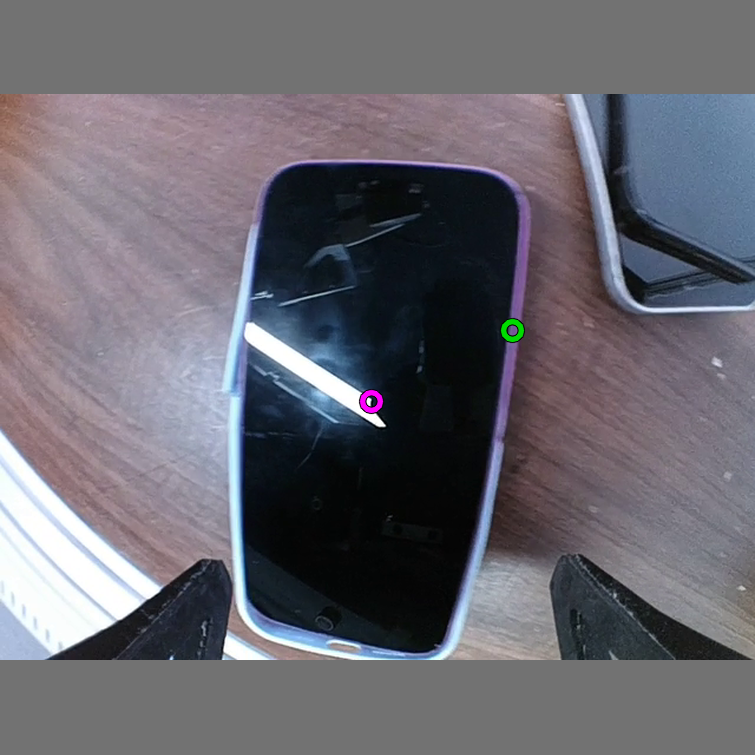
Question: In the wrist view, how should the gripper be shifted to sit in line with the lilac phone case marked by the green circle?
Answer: The horizontal and vertical correction to target the lilac phone case marked by the green circle is 1.2 inches to the right and 2.3 inches up.

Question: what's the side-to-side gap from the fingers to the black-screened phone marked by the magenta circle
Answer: Measured left/right from the fingertips, the black-screened phone marked by the magenta circle sits 0.2 inches to the left.

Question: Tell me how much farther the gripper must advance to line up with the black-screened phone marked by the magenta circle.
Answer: The forward distance from the fingertips along the tool axis to the black-screened phone marked by the magenta circle is 1.1 inches.

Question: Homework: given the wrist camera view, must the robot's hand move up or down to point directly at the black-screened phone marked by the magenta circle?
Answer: To aim directly at the black-screened phone marked by the magenta circle, the end effector must shift, in its own camera frame, up.

